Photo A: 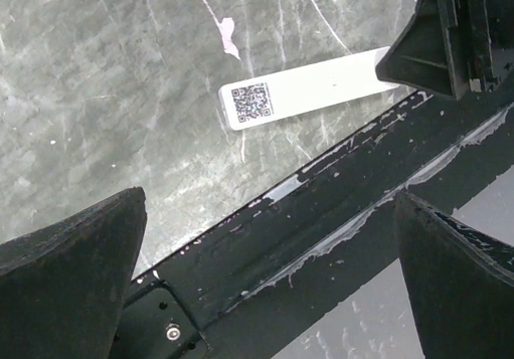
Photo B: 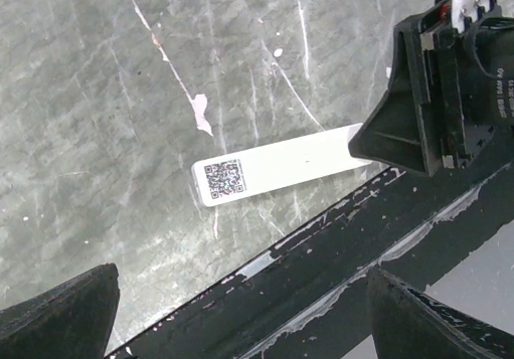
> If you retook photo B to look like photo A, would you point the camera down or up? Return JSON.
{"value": "down"}
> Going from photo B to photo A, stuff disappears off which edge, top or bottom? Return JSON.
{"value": "top"}
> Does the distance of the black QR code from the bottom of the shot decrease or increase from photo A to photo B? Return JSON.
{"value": "decrease"}
